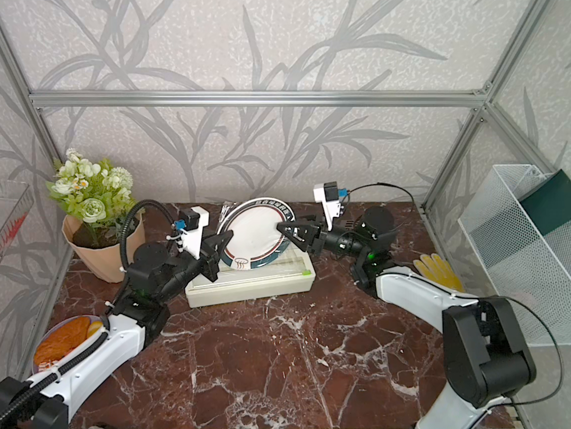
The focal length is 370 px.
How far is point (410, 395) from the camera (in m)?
0.85
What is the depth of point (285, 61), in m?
0.92
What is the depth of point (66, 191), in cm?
83.7
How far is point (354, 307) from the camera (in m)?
0.99
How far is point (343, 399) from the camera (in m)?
0.84
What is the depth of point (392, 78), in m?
0.95
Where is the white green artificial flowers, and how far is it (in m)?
(93, 192), 0.869 m
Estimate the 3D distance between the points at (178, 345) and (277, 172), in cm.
61.3
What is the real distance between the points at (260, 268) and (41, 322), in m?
0.64
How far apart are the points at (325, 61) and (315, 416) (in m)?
0.84
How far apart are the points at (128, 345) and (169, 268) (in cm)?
13.7
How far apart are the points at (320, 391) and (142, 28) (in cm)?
93.5
